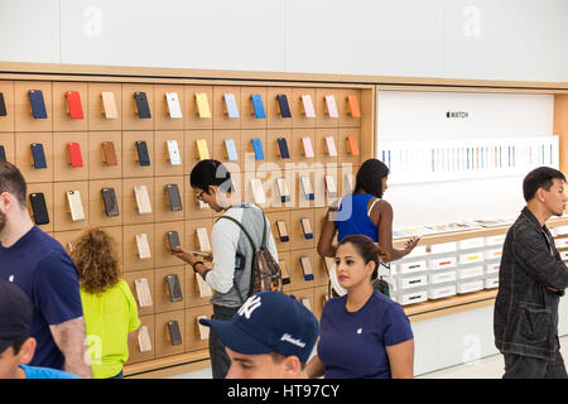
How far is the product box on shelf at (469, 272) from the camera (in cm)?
729.7
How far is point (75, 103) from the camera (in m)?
4.723
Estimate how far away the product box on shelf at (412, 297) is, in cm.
678.9
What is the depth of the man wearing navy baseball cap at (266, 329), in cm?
218.4
